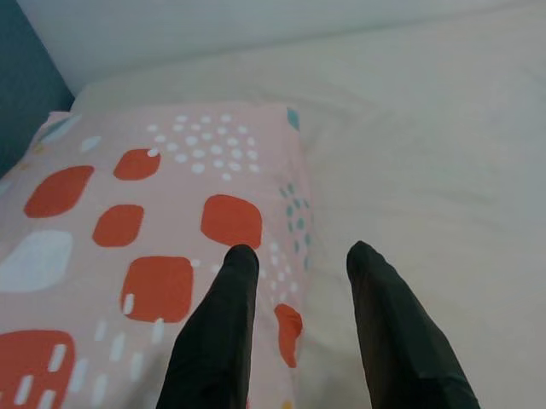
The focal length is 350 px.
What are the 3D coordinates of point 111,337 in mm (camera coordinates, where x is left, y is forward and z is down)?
(106, 224, 86)

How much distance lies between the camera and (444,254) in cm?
40.8

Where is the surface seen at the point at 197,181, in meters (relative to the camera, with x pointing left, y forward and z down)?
(0.073, 0.328, -0.021)

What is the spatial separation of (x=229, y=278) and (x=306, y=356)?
0.291m

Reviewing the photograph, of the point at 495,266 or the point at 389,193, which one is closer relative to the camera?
the point at 495,266

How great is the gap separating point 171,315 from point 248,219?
0.366 feet

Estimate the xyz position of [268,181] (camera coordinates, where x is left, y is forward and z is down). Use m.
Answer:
(0.007, 0.366, -0.025)

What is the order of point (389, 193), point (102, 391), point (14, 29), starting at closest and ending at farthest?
point (102, 391)
point (389, 193)
point (14, 29)

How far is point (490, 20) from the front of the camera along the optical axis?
806 millimetres

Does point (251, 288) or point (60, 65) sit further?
point (60, 65)

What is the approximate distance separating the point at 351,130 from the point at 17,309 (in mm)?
482

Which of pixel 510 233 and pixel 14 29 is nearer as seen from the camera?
pixel 510 233

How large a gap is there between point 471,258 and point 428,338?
1.286 ft

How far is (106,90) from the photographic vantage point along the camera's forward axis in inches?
28.26

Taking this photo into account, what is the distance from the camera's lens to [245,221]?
1.031ft

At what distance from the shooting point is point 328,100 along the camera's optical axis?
2.038 feet

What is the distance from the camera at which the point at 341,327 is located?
1.172 ft

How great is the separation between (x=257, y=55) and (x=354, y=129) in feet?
1.100

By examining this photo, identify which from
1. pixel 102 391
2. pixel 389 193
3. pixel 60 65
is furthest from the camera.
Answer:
pixel 60 65

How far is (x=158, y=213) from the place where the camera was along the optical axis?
296 mm

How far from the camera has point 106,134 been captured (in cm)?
37.2

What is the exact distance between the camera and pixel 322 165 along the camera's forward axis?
51.3 centimetres

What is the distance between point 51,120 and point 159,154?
0.238 m
